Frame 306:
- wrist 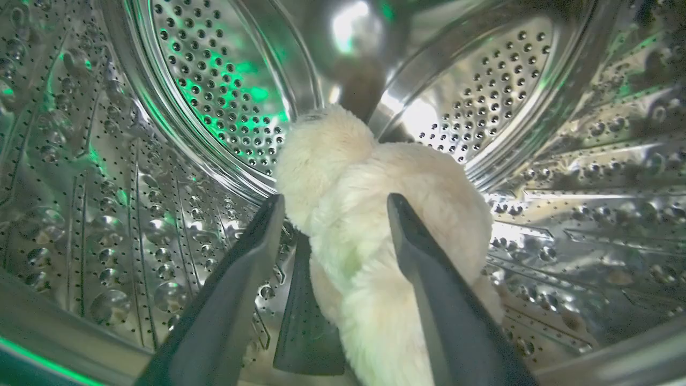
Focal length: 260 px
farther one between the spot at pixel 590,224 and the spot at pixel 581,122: The spot at pixel 581,122
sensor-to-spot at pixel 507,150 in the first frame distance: 0.344 meters
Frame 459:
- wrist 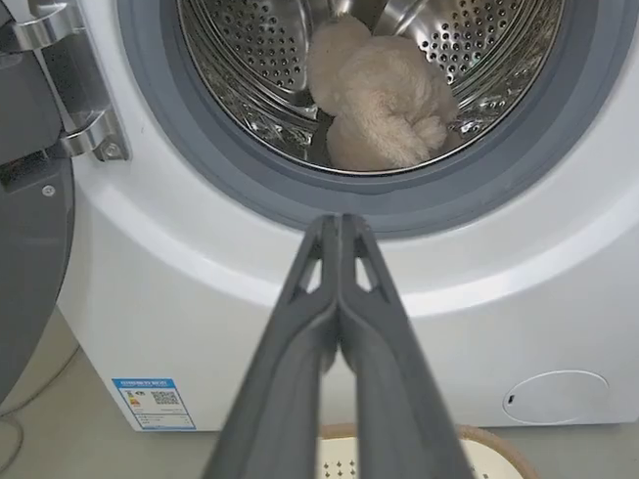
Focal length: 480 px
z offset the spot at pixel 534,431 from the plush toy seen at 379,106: 0.150 meters
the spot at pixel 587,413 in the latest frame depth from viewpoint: 0.547 meters
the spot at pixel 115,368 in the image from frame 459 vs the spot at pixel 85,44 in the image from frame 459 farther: The spot at pixel 115,368 in the image from frame 459
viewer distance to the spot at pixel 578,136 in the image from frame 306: 0.271 meters
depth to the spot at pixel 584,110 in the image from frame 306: 0.275 meters
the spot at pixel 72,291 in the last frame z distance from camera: 0.454 meters
